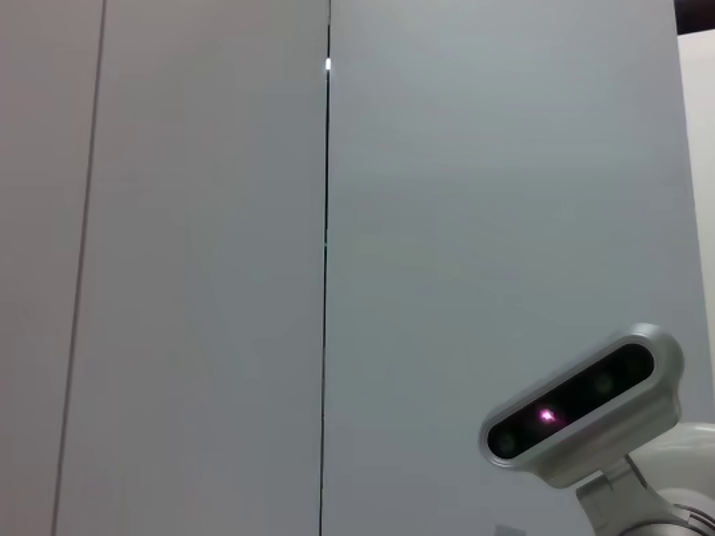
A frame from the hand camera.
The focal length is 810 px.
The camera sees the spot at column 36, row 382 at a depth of 502 millimetres.
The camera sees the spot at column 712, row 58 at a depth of 2064 millimetres.
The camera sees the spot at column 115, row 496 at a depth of 563 millimetres.
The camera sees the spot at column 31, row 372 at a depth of 498 millimetres.
